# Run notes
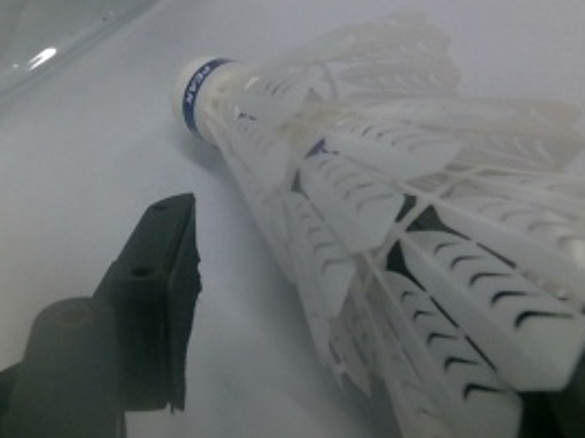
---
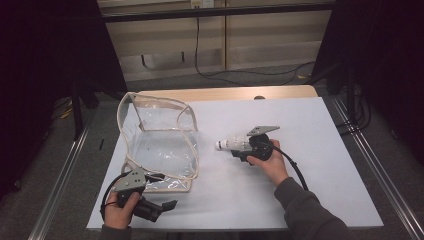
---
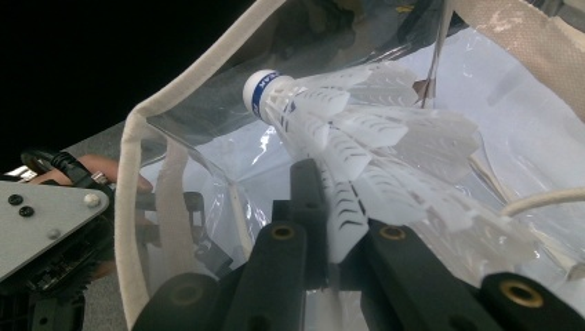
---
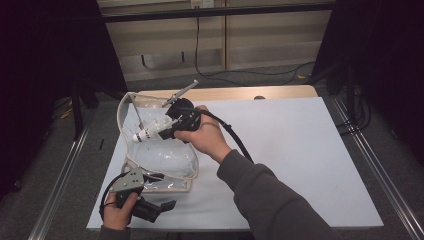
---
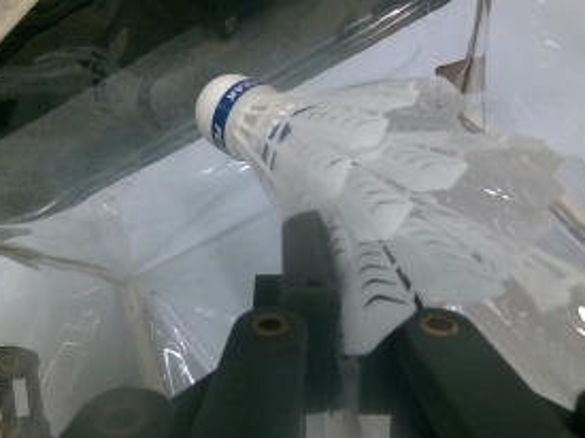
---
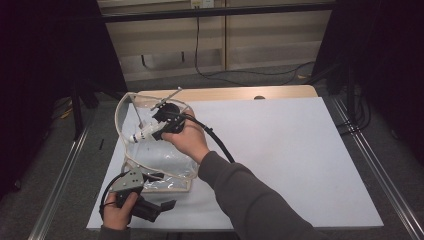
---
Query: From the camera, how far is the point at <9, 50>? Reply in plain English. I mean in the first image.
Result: Roughly 20 cm from the viewpoint.
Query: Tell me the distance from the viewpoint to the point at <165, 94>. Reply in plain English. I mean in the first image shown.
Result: I'd say 17 cm.
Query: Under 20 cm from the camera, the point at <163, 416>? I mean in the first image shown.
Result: yes
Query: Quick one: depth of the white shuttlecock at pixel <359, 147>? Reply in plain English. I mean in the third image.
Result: Roughly 11 cm.
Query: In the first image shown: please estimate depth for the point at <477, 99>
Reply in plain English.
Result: That's 15 cm.
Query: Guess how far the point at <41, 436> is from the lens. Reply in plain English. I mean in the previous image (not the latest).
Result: Approximately 14 cm.
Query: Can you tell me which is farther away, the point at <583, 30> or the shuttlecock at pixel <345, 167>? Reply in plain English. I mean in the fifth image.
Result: The point at <583, 30> is deeper.
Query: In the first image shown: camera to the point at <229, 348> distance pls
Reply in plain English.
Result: The point at <229, 348> sits about 12 cm away.
